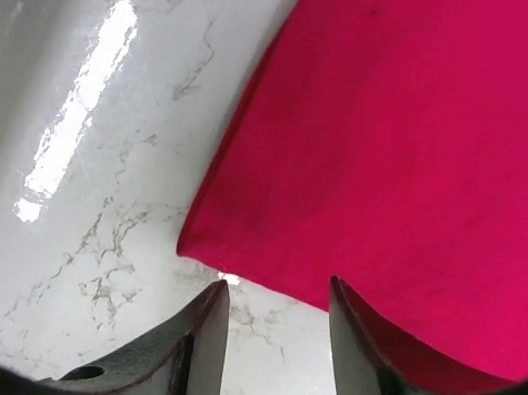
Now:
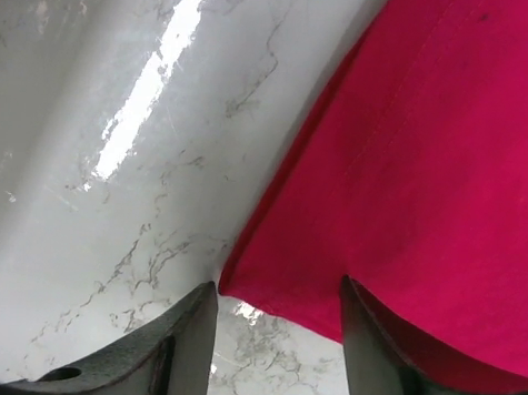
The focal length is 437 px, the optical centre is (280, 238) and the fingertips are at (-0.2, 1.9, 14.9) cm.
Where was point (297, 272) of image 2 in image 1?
[243, 232]
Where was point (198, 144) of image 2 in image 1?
[151, 124]
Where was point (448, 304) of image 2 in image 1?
[371, 252]
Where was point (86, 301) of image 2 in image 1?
[56, 273]
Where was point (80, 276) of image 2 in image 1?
[49, 250]
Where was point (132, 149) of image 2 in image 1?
[92, 130]
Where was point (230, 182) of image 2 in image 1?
[180, 156]
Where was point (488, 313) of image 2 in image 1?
[403, 258]
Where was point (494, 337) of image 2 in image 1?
[410, 279]
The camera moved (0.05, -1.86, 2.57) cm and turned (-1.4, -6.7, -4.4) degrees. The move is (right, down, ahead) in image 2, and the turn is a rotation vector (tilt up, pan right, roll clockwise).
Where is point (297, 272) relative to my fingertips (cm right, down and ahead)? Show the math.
In image 1: (243, 232)
Lens distortion: small
Without the rotation = (243, 232) rotated by (1.4, 6.7, 4.4) degrees = (295, 220)
Disparity in y = 220 - 272 = -52 px
Pixels from centre = 220 - 238 = -18 px
Depth = (focal length × move down - pixels from centre × move ahead) / disparity = (437 × (-1.86) - (-18) × 2.57) / (-52) = (-812.82 - (-46.26)) / (-52) = -766.56 / (-52) = 14.7 cm
Right of the camera = (x - centre x) × depth / focal length = (297 - 280) × 14.7 / 437 = 0.6 cm
Down from the camera = (y - centre y) × depth / focal length = (272 - 238) × 14.7 / 437 = 1.1 cm
Offset = (right, down, depth) - fingertips = (0.6, 1.1, 14.7) - (-0.2, 1.9, 14.9) = (0.8, -0.8, -0.2) cm
Between the fingers? yes
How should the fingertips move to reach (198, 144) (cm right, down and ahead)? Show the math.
In image 1: (151, 124)
Lens distortion: small
Without the rotation = (151, 124) rotated by (1.4, 6.7, 4.4) degrees = (213, 108)
Disparity in y = 108 - 144 = -36 px
Pixels from centre = 108 - 238 = -130 px
Depth = (focal length × move down - pixels from centre × move ahead) / disparity = (437 × (-1.86) - (-130) × 2.57) / (-36) = (-812.82 - (-334.1)) / (-36) = -478.72 / (-36) = 13.3 cm
Right of the camera = (x - centre x) × depth / focal length = (198 - 280) × 13.3 / 437 = -2.5 cm
Down from the camera = (y - centre y) × depth / focal length = (144 - 238) × 13.3 / 437 = -2.9 cm
Offset = (right, down, depth) - fingertips = (-2.5, -2.9, 13.3) - (-0.2, 1.9, 14.9) = (-2.3, -4.8, -1.6) cm
Between the fingers? no
